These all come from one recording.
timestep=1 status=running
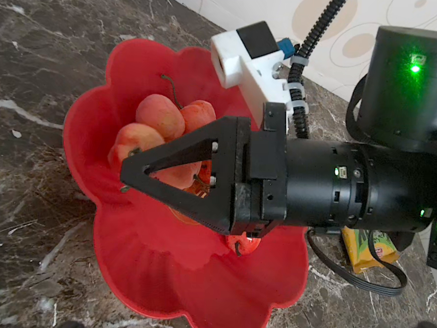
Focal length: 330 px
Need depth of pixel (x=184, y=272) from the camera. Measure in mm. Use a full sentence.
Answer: The distance between the lens and pixel (x=184, y=272) is 287 millimetres.
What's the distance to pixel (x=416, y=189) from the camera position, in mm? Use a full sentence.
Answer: The estimated depth of pixel (x=416, y=189) from the camera is 192 millimetres.
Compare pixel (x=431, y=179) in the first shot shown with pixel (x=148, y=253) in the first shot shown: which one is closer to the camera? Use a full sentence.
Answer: Between pixel (x=431, y=179) in the first shot shown and pixel (x=148, y=253) in the first shot shown, the one closer to the camera is pixel (x=431, y=179) in the first shot shown.
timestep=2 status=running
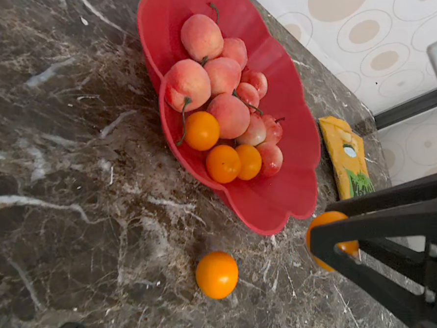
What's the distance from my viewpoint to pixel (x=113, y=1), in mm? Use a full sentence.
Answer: Along the camera's viewing axis, pixel (x=113, y=1) is 298 millimetres out.
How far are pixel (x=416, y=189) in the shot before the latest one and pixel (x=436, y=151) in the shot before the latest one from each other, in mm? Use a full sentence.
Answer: A straight line from pixel (x=416, y=189) in the shot before the latest one to pixel (x=436, y=151) in the shot before the latest one would be 30 millimetres long.
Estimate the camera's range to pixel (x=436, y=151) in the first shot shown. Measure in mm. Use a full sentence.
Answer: The camera sees pixel (x=436, y=151) in the first shot shown at a depth of 170 millimetres.
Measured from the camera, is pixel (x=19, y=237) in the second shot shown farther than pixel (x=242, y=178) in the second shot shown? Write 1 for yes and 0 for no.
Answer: 0
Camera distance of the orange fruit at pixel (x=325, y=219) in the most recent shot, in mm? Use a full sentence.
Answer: Judging by eye, the orange fruit at pixel (x=325, y=219) in the most recent shot is 194 millimetres from the camera.
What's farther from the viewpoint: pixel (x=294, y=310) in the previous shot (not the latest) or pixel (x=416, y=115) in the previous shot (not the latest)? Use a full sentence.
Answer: Ranking pixel (x=294, y=310) in the previous shot (not the latest) and pixel (x=416, y=115) in the previous shot (not the latest) by depth, the farther comes out as pixel (x=294, y=310) in the previous shot (not the latest).
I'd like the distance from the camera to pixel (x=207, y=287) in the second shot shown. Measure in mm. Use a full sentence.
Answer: Relative to the camera, pixel (x=207, y=287) in the second shot shown sits at a depth of 252 millimetres.
